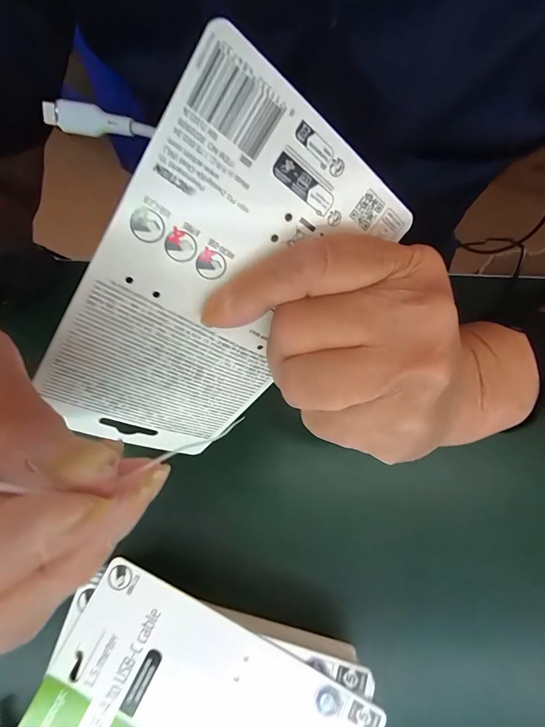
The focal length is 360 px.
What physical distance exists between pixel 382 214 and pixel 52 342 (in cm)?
14.6

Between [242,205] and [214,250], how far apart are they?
0.019 m

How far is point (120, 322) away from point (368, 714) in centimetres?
24.8

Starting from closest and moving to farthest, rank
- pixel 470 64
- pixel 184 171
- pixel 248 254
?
pixel 184 171 → pixel 248 254 → pixel 470 64

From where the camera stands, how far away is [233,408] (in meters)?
0.200

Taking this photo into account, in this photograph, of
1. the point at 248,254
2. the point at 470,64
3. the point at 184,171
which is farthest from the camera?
the point at 470,64

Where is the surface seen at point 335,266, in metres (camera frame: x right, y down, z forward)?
(0.023, -0.035, 0.127)

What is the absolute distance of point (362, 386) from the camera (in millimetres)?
129

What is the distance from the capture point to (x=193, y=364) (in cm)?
16.8

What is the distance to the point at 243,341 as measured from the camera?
16.5 cm

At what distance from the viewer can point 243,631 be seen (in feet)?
0.684

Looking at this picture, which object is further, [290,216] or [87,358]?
[87,358]

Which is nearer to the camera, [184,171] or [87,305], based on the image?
[184,171]

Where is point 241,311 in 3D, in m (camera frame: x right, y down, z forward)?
(-0.012, -0.020, 0.138)

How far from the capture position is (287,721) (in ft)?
0.647

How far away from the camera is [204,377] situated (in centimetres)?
17.6

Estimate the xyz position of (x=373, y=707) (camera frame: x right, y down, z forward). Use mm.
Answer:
(57, 193, 200)

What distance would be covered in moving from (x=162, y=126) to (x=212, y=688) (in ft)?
0.886

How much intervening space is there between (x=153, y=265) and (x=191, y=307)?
2.2 cm

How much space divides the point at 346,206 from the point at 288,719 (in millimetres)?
266

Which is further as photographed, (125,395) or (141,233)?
(125,395)

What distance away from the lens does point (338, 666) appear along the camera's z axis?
206mm

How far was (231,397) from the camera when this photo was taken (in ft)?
0.629
